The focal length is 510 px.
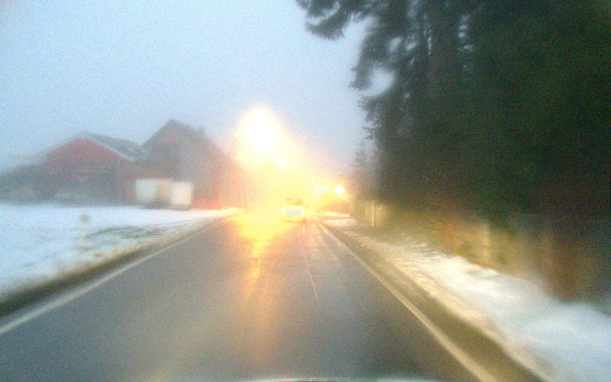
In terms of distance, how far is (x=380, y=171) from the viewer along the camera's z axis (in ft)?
81.3

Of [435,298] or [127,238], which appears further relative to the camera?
[127,238]

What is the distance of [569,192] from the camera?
20.5 ft

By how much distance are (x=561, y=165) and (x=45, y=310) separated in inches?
277

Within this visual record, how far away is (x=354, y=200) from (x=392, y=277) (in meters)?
22.7

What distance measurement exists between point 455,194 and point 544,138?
13.1 feet

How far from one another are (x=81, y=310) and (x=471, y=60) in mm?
7066

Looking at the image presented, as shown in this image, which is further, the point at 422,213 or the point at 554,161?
the point at 422,213

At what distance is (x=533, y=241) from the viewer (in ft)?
24.1

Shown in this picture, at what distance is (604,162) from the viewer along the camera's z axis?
22.5 ft

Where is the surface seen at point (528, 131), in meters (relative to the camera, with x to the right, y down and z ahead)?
(3.22, -0.79, 7.59)

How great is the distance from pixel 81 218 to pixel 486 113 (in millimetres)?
8407

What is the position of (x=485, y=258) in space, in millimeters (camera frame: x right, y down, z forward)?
(3275, 1257, 9619)

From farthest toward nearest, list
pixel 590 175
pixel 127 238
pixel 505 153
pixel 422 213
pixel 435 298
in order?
pixel 127 238 > pixel 422 213 > pixel 505 153 > pixel 435 298 > pixel 590 175

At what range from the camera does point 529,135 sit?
7.36 meters

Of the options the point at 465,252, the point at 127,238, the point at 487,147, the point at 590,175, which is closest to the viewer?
the point at 590,175

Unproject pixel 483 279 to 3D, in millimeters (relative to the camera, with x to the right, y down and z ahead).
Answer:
(2731, 1379, 8113)

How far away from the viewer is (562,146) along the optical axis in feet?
23.4

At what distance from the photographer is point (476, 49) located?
857 cm

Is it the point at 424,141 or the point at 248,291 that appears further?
the point at 424,141

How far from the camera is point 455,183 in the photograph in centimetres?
1121

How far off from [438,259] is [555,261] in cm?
425

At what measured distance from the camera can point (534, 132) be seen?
24.0ft
